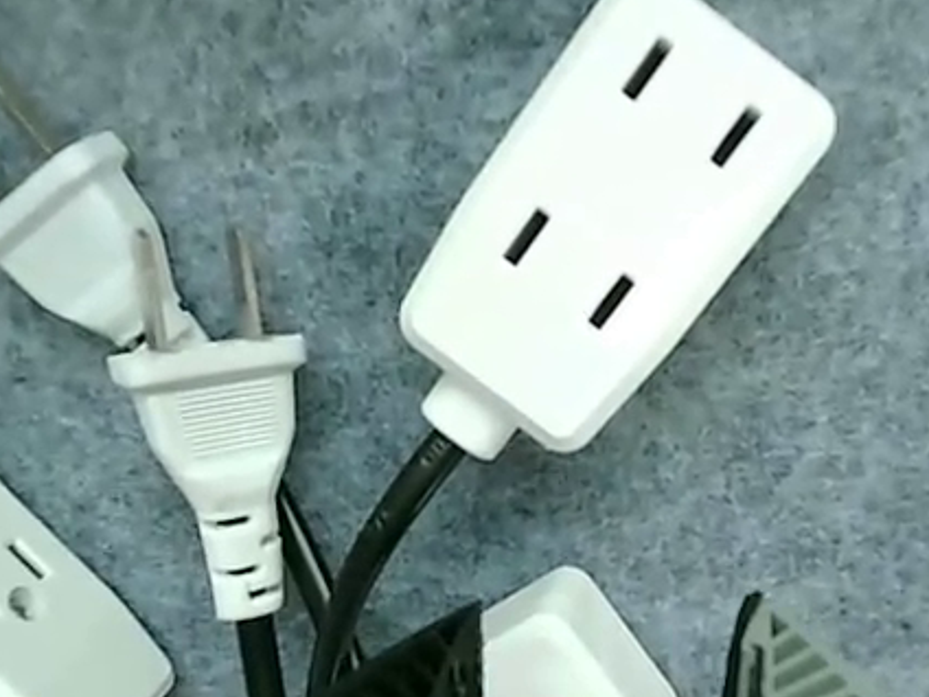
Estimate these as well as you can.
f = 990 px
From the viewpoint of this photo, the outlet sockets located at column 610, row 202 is 10.7 cm away.
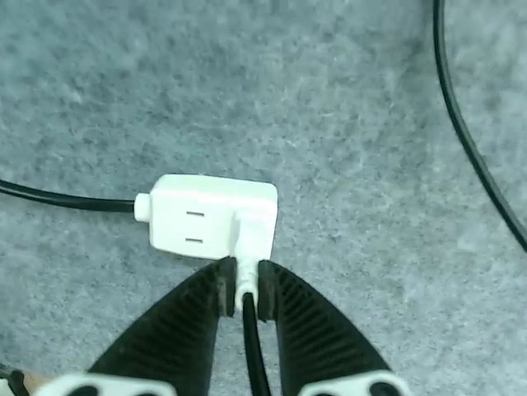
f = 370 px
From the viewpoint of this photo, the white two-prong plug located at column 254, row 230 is 13.1 cm away.
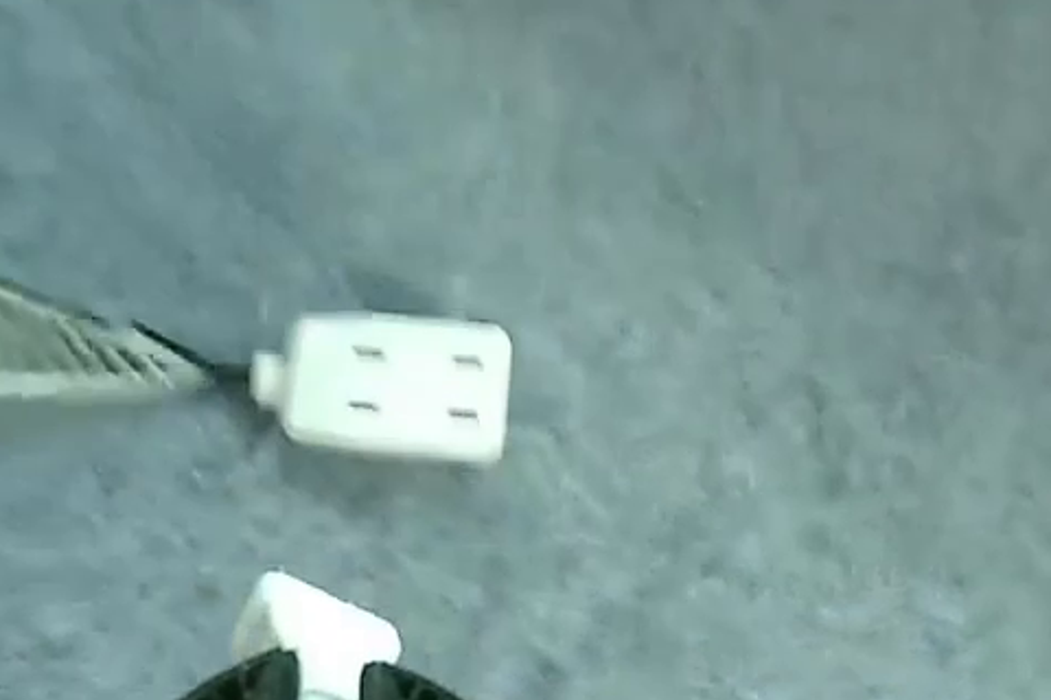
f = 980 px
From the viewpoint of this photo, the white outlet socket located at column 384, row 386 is 21.4 cm away.
